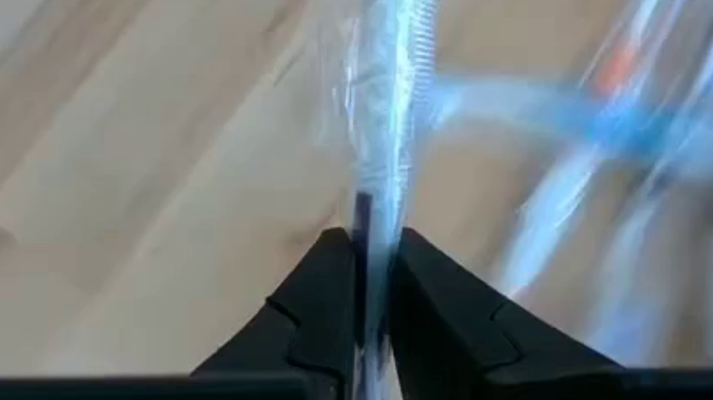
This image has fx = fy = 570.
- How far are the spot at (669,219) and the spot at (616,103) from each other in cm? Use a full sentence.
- Between the spot at (669,219) and the spot at (616,103), the distance is 4.8 cm.
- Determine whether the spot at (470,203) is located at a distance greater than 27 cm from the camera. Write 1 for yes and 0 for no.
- 0
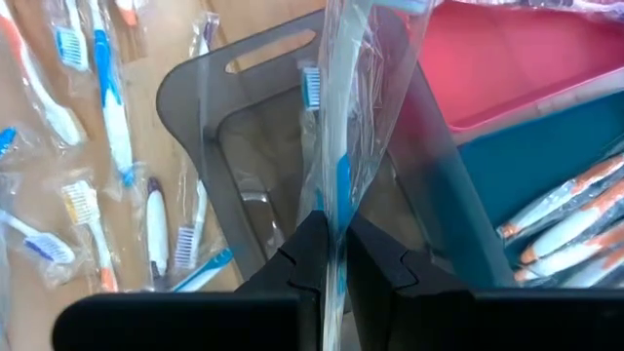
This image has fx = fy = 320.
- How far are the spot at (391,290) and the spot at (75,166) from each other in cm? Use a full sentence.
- Between the spot at (391,290) and the spot at (75,166), the distance is 25.2 cm.
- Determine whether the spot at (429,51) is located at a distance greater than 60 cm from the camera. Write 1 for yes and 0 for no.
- 0
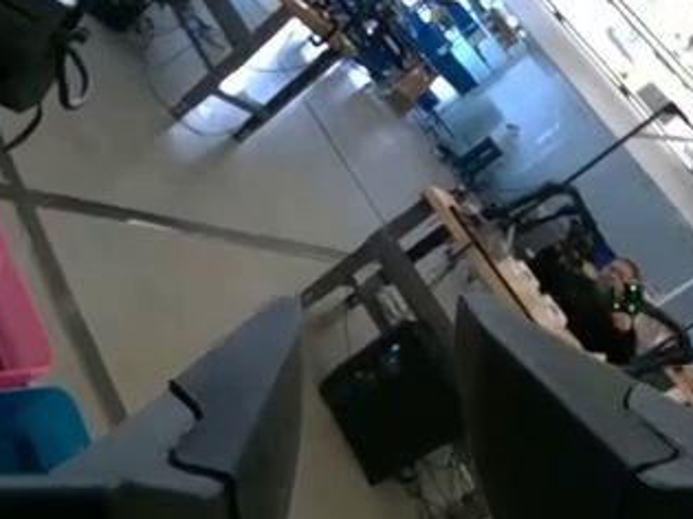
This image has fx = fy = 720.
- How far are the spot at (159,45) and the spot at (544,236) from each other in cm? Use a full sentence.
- Between the spot at (159,45) and the spot at (544,236), the distance is 216.5 cm.
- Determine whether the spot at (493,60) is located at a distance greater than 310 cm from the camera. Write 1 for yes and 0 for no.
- 1
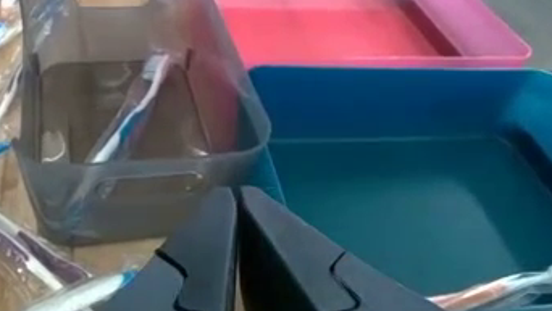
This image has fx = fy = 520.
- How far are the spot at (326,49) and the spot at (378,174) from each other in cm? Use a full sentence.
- Between the spot at (326,49) and the spot at (378,174), the distance is 15.8 cm.
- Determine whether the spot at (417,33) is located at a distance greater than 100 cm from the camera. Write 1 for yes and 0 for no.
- 0
